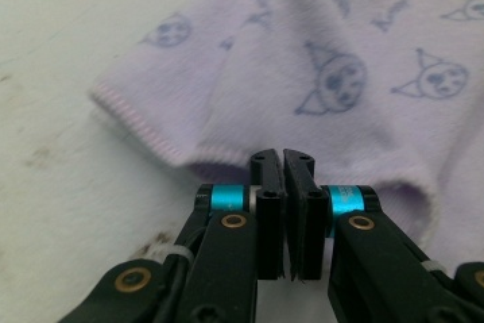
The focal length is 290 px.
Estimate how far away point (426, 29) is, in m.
0.158
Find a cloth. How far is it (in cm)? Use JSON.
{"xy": [344, 80], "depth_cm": 12.9}
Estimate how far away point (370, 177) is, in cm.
10.3
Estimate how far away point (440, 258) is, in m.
0.106
